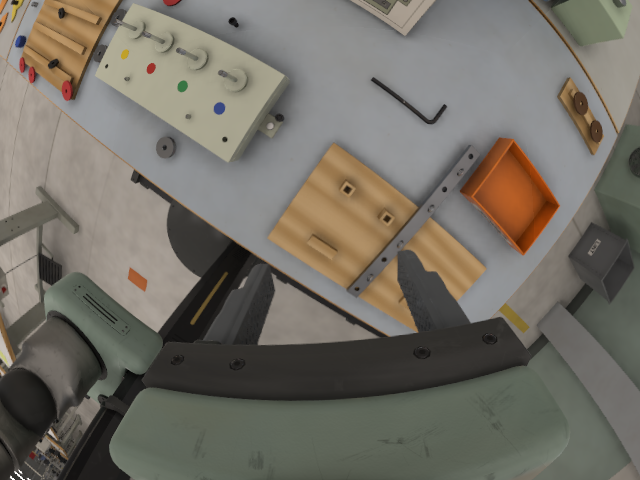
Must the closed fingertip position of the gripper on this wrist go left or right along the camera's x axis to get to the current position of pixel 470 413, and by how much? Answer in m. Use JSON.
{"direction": "right", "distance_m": 0.023}

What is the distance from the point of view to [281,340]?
142.9 cm

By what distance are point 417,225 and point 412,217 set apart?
1.3cm

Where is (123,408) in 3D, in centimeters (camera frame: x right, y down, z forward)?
(-29.3, 25.1, 27.6)

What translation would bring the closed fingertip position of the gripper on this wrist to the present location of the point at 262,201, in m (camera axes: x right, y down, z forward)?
(-0.083, -0.069, 0.183)

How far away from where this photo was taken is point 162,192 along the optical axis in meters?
1.104

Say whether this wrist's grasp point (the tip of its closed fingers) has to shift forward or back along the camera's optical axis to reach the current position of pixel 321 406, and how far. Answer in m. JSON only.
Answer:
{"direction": "back", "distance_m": 0.110}

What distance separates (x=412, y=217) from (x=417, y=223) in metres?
0.010

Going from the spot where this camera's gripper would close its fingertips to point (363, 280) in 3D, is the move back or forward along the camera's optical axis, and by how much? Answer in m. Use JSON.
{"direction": "forward", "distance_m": 0.200}

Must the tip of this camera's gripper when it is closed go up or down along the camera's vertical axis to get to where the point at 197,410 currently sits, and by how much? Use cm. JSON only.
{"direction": "down", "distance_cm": 2.2}

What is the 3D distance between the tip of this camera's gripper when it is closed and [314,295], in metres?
1.126

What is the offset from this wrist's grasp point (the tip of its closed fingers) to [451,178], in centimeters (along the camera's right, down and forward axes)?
(15.5, -9.6, 14.4)

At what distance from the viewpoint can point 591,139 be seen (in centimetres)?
26.7

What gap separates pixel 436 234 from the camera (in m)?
0.342

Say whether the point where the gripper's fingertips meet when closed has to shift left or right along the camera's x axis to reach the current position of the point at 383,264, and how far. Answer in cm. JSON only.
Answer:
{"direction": "right", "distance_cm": 7.5}

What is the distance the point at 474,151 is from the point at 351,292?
0.249m

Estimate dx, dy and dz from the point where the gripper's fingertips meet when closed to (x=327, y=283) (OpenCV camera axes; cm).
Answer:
(0.2, 4.3, 22.3)

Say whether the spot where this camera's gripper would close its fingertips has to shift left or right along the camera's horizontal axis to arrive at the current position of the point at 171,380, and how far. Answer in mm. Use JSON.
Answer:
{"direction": "left", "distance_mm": 51}

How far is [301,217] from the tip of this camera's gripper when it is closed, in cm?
18.8

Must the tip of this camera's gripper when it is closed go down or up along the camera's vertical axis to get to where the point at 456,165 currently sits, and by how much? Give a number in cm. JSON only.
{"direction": "up", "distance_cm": 11.1}
